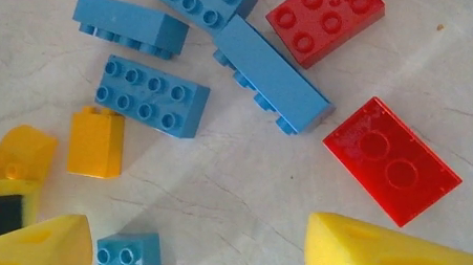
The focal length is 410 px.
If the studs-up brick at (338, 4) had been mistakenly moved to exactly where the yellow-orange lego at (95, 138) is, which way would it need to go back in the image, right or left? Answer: right
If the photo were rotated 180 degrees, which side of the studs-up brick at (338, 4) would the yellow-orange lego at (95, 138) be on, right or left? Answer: right
